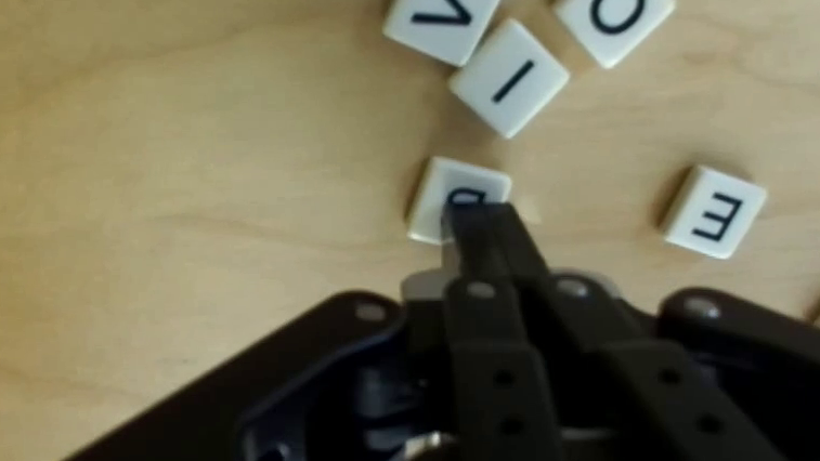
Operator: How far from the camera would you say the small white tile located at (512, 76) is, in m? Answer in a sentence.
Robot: The distance from the camera to the small white tile located at (512, 76) is 0.159 meters.
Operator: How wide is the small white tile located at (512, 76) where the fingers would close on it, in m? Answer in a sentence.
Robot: A grasp on the small white tile located at (512, 76) requires a jaw opening of about 0.018 meters.
